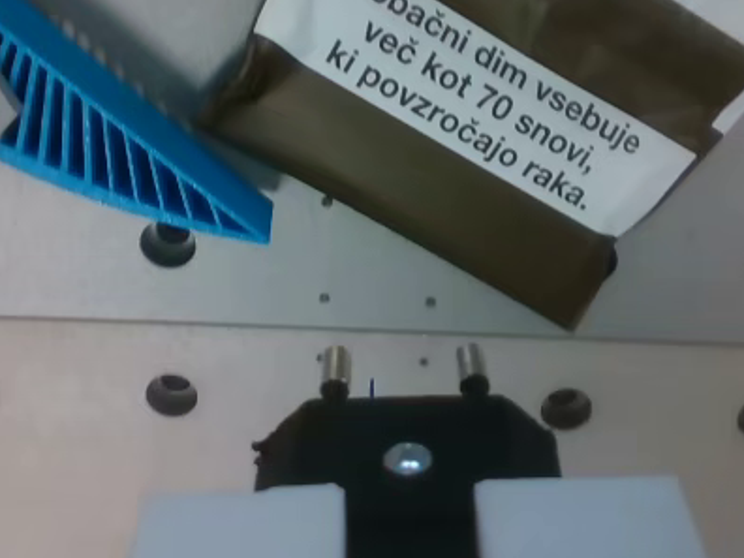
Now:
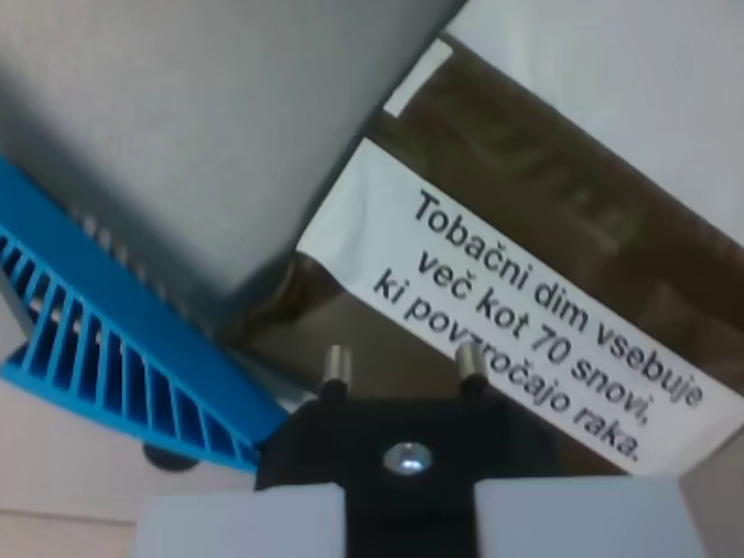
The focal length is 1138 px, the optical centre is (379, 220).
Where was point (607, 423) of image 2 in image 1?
[554, 175]
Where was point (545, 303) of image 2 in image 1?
[486, 64]
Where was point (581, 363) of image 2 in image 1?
[523, 118]
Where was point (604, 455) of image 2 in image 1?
[553, 206]
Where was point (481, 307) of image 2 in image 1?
[426, 70]
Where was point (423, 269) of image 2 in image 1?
[370, 38]
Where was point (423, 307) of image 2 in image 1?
[373, 74]
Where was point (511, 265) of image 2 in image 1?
[451, 31]
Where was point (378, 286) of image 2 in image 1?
[330, 57]
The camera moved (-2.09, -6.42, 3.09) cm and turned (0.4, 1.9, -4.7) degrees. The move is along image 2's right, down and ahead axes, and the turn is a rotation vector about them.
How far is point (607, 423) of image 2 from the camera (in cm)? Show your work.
In image 1: (554, 175)
Lens distortion: small
Corrected for the turn = (554, 175) rotated by (-0.4, -1.9, 4.7) degrees = (518, 196)
Shift in y = 196 − 423 = -227 px
Pixels from centre = 196 − 220 = -24 px
Depth = (focal length × move down − pixels from centre × move ahead) ÷ shift = (1138 × (-6.42) − (-24) × 3.09) ÷ (-227) = (-7305.96 − (-74.16)) ÷ (-227) = -7231.8 ÷ (-227) = 31.9 cm
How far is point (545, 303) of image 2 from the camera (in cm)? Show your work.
In image 1: (486, 64)
Lens distortion: small
Corrected for the turn = (486, 64) rotated by (-0.4, -1.9, 4.7) degrees = (460, 80)
Shift in y = 80 − 303 = -223 px
Pixels from centre = 80 − 220 = -140 px
Depth = (focal length × move down − pixels from centre × move ahead) ÷ shift = (1138 × (-6.42) − (-140) × 3.09) ÷ (-223) = (-7305.96 − (-432.6)) ÷ (-223) = -6873.36 ÷ (-223) = 30.8 cm
